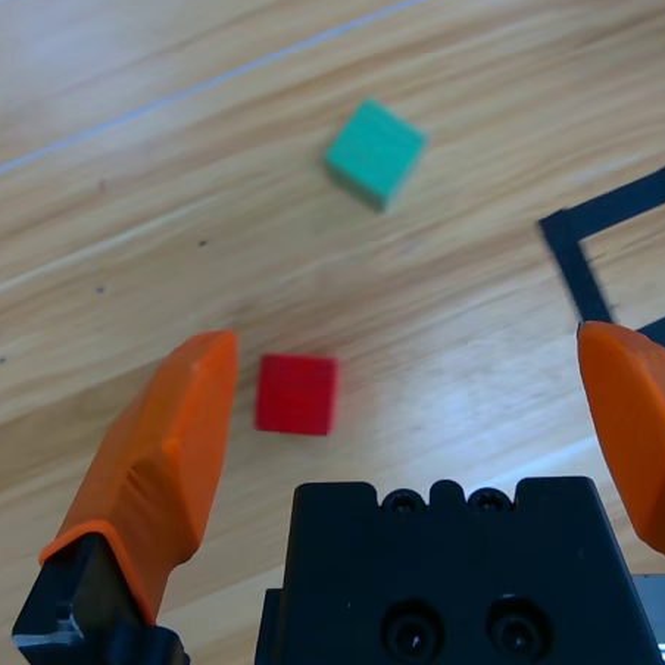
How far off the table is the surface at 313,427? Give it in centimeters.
3.3 cm
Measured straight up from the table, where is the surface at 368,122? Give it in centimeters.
4.0 cm
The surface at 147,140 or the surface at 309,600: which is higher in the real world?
The surface at 309,600
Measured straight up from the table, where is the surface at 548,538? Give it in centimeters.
27.0 cm
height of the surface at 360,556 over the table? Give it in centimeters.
27.1 cm
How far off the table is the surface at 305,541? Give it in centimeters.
26.8 cm
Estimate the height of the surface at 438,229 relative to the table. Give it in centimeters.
0.0 cm
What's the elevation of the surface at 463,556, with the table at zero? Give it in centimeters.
27.1 cm
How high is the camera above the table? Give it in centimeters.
34.3 cm
